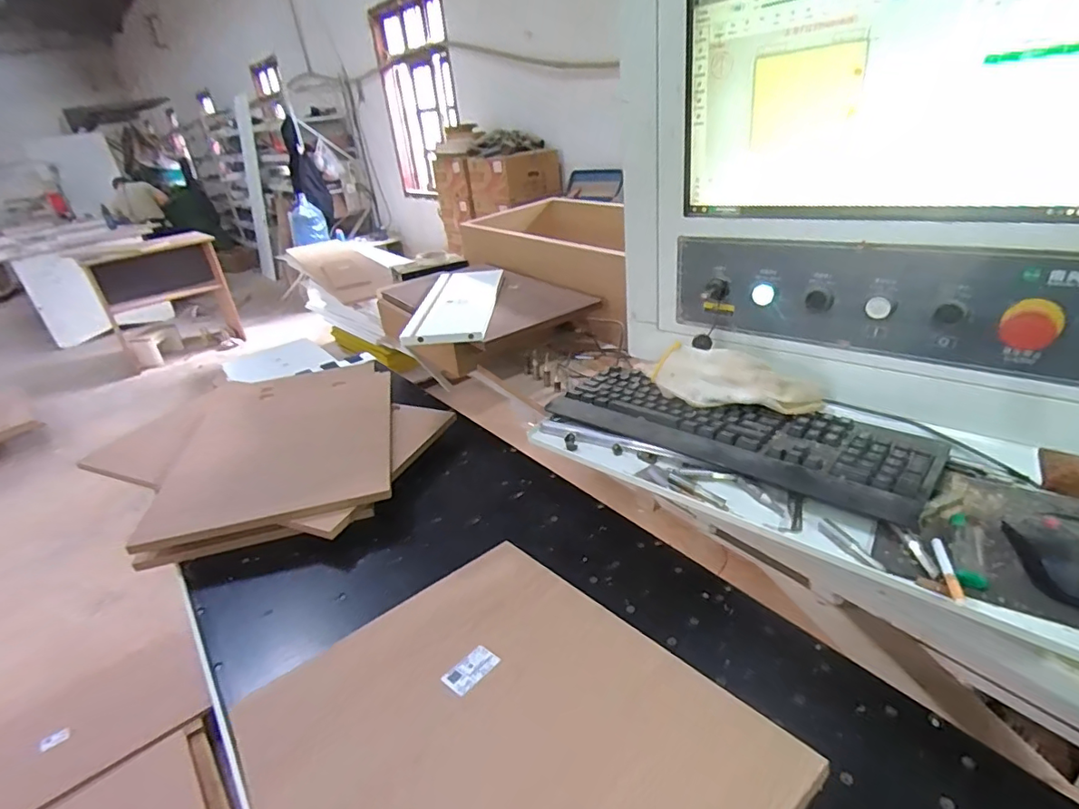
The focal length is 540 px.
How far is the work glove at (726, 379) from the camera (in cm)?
69.5
